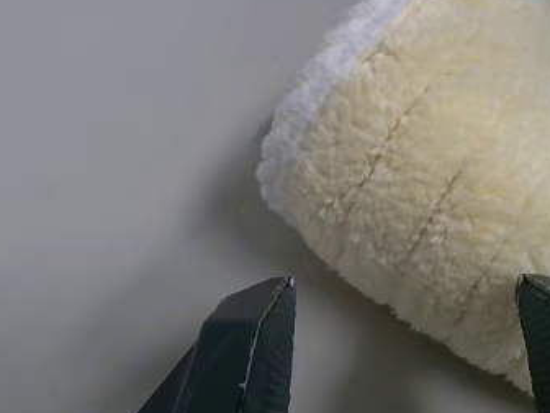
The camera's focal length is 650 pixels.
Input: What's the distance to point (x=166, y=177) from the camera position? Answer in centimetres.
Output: 15.4
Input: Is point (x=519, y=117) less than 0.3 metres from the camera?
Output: yes
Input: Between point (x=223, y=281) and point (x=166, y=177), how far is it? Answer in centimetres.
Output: 3.7
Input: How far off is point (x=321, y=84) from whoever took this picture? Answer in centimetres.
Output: 11.0
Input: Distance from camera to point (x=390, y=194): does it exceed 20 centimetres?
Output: no
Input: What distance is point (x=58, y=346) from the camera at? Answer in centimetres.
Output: 12.4
